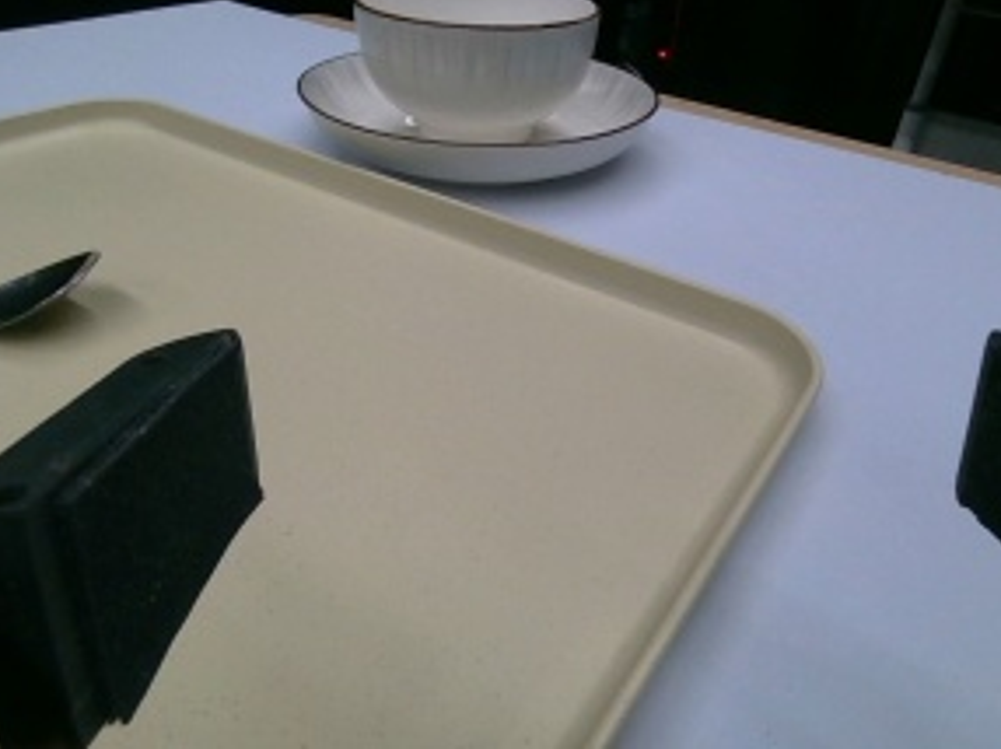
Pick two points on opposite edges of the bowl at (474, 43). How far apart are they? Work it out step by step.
Physical span ≈ 10.1 cm
Edge pixels: (365, 61), (589, 61)
Apparent span = 589 − 365 = 224 px
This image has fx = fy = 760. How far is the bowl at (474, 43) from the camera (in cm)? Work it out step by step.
Distance = focal length × physical span / apparent span = 760 × 10.1 / 224 = 34.3 cm
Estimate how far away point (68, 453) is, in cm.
6.2
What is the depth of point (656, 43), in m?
1.76
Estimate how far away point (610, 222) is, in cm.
32.4
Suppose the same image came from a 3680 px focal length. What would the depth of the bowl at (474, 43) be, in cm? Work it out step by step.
Distance = focal length × physical span / apparent span = 3680 × 10.1 / 224 = 165.9 cm
